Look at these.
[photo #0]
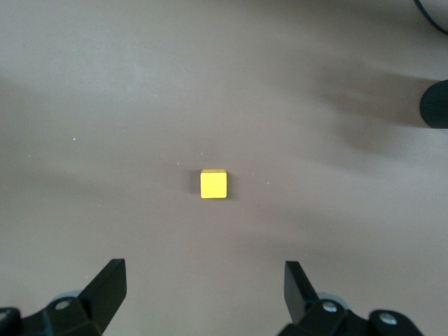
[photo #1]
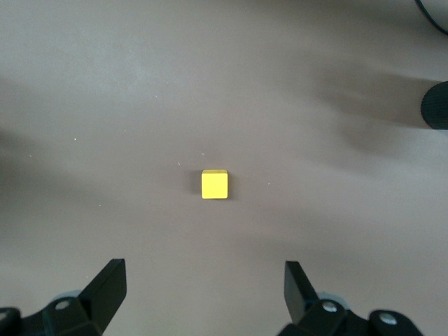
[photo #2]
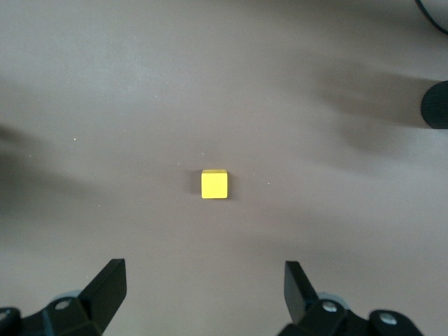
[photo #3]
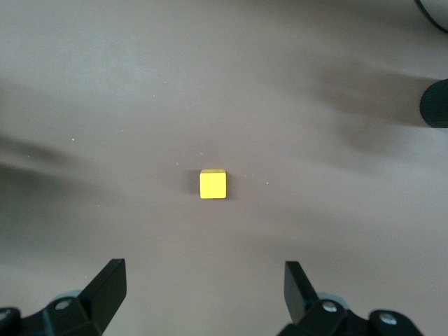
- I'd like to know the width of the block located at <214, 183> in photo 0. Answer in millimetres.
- about 54 millimeters
